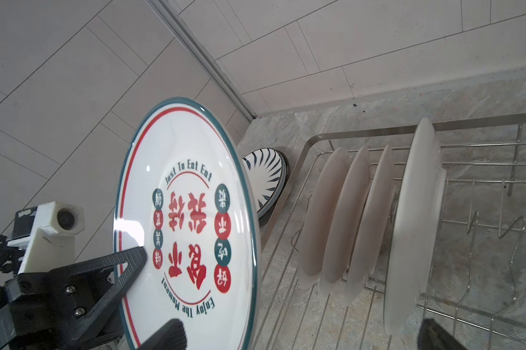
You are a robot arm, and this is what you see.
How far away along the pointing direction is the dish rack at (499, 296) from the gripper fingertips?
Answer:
approx. 0.135 m
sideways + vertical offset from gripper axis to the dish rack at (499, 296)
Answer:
right: 0.227 m, down: 0.133 m
